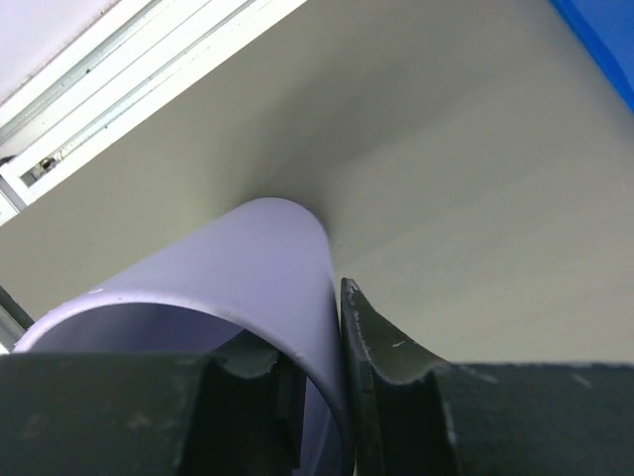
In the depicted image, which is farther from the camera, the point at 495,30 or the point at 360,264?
the point at 360,264

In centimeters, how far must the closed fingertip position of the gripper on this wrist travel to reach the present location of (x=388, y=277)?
7.8

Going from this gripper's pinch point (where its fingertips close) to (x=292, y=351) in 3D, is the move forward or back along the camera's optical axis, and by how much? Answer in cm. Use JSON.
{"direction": "back", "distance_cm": 6.9}

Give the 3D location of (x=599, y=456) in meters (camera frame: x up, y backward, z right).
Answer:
(-0.016, -0.029, 0.021)

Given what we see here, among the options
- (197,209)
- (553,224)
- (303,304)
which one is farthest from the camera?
(197,209)

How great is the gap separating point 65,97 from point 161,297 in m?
0.237

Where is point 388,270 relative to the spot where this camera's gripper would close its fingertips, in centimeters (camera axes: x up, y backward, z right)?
(0.2, -6.7, 3.6)

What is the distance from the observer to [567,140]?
7.08 inches

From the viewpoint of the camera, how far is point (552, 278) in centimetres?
20.6

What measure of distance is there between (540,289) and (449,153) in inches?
3.60

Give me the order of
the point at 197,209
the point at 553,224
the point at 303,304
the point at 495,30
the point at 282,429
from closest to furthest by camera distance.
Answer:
the point at 282,429 → the point at 303,304 → the point at 495,30 → the point at 553,224 → the point at 197,209

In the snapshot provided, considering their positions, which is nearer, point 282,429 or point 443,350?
point 282,429

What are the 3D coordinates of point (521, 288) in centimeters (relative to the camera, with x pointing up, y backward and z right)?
(-2.7, -21.0, 10.9)

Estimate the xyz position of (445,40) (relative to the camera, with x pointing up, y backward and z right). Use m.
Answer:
(0.088, -0.171, 0.055)

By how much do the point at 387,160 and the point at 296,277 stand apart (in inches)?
4.04

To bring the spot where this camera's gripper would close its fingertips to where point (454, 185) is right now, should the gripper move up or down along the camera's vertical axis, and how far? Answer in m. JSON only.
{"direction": "up", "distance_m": 0.046}

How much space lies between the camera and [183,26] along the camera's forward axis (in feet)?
0.689

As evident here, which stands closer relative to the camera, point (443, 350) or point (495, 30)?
point (495, 30)

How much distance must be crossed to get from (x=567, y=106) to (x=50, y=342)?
0.212 meters

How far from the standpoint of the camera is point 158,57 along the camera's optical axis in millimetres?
215

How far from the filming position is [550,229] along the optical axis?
0.645 feet

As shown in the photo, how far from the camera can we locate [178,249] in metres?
0.110

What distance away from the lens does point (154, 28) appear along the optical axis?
0.717 ft

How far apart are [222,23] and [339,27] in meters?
0.067

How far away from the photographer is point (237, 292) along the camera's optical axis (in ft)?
0.286

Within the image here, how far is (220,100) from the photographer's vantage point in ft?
0.633

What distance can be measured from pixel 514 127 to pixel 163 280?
0.170m
